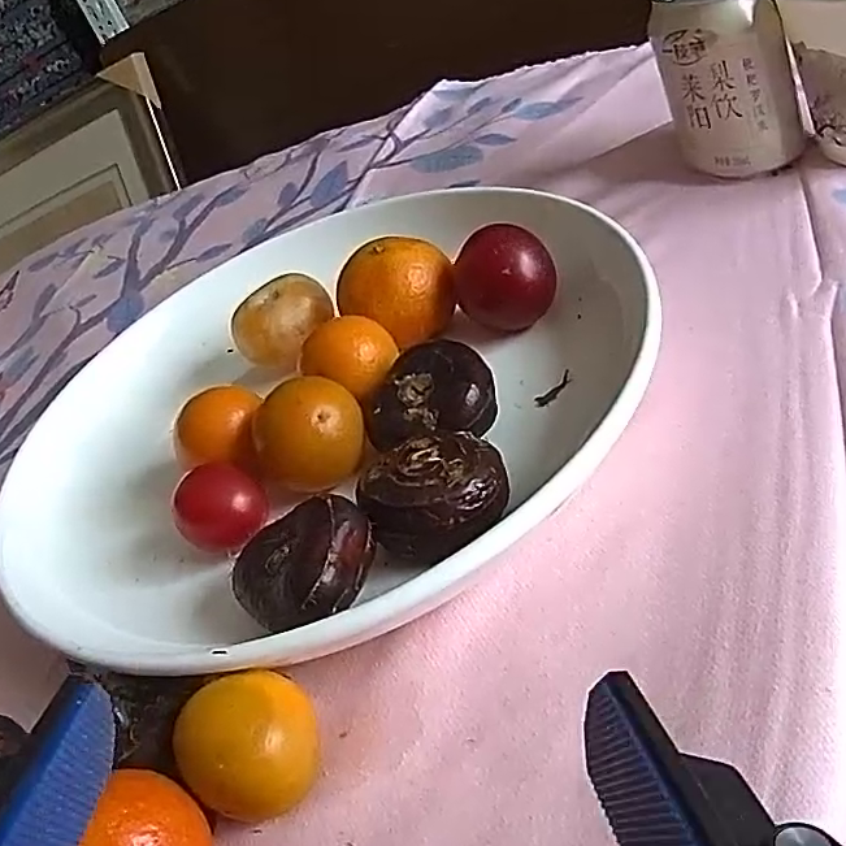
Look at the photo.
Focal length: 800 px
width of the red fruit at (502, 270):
3.6 cm
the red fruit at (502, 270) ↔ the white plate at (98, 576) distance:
17.8 cm
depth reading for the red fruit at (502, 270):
27.1 cm
